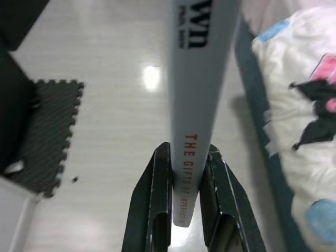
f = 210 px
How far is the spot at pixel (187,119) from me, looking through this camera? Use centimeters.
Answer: Roughly 6.0 cm.
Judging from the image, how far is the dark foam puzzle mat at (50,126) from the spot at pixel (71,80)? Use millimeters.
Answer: That's roughly 279 mm.
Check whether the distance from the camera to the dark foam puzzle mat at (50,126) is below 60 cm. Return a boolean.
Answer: false
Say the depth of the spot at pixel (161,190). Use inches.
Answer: The camera is 2.8 in from the spot at pixel (161,190).
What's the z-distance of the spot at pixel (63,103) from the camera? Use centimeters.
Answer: It's 99.7 cm away.
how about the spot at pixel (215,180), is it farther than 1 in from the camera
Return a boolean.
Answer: true
